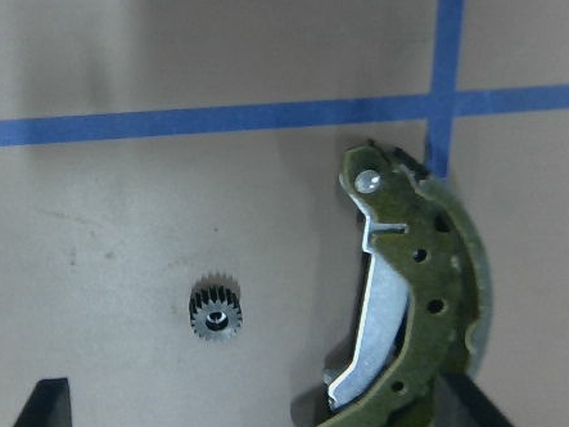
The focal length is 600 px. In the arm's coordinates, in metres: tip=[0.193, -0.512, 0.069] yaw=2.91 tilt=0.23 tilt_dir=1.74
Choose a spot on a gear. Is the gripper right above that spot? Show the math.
Gear: pixel (215, 304)
Going straight down, the gripper lands at: (213, 246)
Offset right in the picture ≈ -0.001 m
Offset up in the picture ≈ -0.021 m
Picture right, in the arm's axes = (cos(yaw), sin(yaw)) = (cos(2.91), sin(2.91)) = (-0.973, 0.230)
Picture up, in the arm's axes = (-sin(yaw), cos(yaw)) = (-0.230, -0.973)
Move = offset right × picture right + offset up × picture up = -0.001 × (-0.973, 0.230) + (-0.021) × (-0.230, -0.973) = (0.006, 0.020) m
Target = tip + move = (0.193, -0.512) + (0.006, 0.020) = (0.199, -0.492) m
Length of the move = √(0.006² + 0.020²) = 0.021 m
Lined up (within 0.02 m)? 0.021 ≥ 0.02, so no
